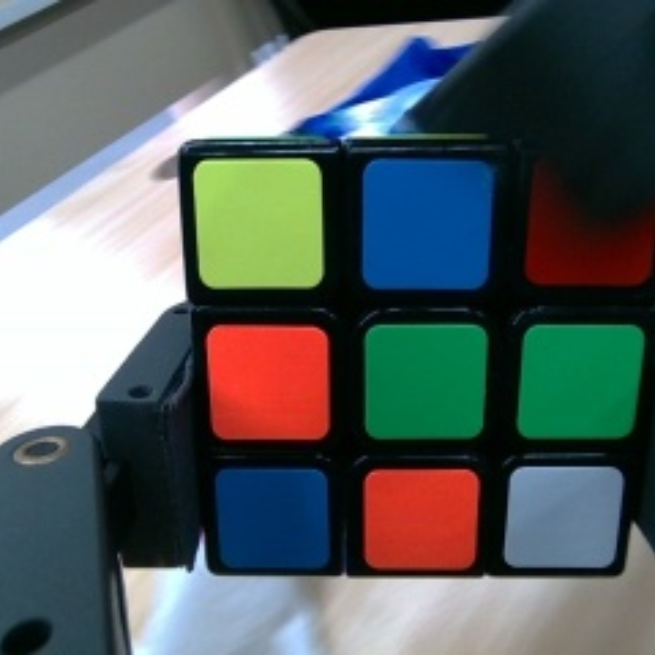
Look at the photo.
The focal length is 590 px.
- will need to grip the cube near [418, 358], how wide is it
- About 16 mm
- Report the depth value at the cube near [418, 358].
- About 81 mm
